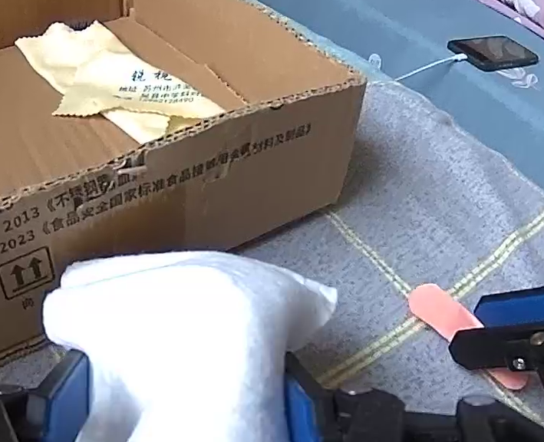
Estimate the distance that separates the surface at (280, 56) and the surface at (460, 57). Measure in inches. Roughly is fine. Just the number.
21

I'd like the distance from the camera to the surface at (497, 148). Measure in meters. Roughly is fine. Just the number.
0.71

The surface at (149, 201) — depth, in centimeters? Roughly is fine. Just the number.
20

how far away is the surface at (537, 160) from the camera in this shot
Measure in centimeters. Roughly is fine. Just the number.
67

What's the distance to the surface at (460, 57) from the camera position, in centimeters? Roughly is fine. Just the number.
73

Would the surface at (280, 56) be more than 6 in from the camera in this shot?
Yes

